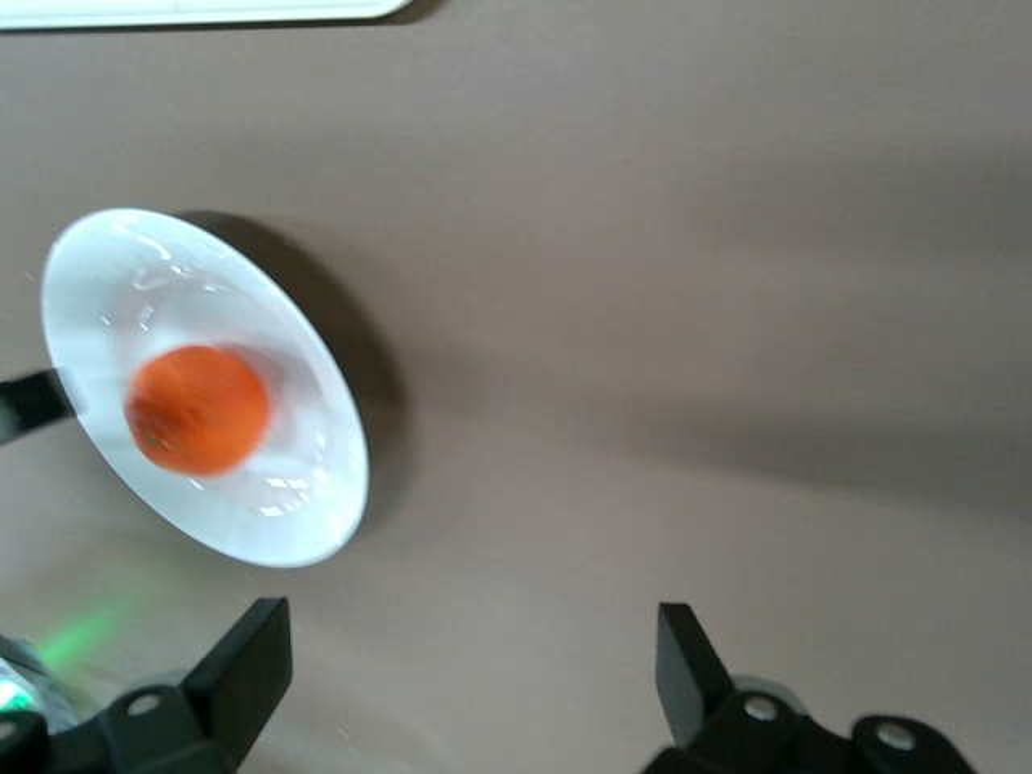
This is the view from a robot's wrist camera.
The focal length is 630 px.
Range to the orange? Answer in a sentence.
Relative to the camera, the orange sits at a depth of 325 millimeters.
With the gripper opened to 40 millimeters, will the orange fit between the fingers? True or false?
False
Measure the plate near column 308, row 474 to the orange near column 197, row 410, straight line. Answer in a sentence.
Measured point to point, the plate and the orange are 71 millimeters apart.
